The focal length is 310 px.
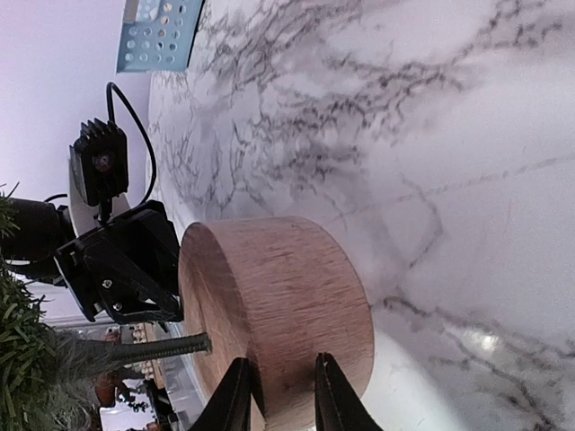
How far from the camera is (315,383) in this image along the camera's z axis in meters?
0.083

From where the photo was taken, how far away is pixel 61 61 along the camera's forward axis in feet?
1.714

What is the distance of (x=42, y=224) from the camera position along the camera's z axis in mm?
217

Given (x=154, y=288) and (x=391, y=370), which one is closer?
(x=391, y=370)

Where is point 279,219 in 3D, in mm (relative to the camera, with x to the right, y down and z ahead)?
(0, 3, 139)

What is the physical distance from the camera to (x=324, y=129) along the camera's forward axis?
0.128 meters

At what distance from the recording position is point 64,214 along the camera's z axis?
248 mm

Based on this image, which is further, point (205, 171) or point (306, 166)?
point (205, 171)

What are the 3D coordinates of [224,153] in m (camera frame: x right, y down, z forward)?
(-0.042, -0.045, 0.230)

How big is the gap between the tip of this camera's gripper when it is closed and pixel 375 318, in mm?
40

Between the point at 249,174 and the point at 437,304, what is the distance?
13.8cm

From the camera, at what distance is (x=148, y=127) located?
60.7cm

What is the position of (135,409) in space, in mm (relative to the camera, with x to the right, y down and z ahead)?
(-1723, 2330, 2904)

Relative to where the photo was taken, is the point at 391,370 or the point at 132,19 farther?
the point at 132,19

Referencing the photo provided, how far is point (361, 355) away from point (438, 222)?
57 millimetres

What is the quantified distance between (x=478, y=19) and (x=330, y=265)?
99 millimetres

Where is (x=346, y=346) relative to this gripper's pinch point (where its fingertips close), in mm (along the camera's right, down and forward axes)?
(22, -5, 7)

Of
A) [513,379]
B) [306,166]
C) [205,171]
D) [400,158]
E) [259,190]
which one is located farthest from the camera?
[205,171]

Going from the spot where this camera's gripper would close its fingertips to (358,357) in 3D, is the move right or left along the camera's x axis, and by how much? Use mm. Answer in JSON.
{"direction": "right", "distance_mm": 28}

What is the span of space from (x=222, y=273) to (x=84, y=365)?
13.8 cm

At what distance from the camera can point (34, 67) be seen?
49.1 centimetres

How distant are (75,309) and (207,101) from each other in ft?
2.465

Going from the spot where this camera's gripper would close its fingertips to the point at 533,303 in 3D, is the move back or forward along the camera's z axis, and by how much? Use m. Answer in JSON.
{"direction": "back", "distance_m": 0.035}

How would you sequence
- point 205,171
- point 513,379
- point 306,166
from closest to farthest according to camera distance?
point 513,379, point 306,166, point 205,171

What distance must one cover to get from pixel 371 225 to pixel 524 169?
0.192ft

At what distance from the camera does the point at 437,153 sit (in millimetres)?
84

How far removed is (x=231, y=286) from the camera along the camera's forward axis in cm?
10.1
